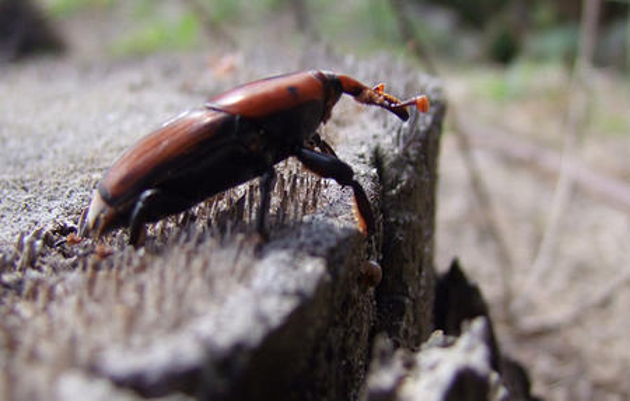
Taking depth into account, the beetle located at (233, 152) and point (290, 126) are 0.2 inches apart.
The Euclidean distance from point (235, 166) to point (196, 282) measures 0.7 inches.
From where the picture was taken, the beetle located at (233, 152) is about 3.0 inches away.
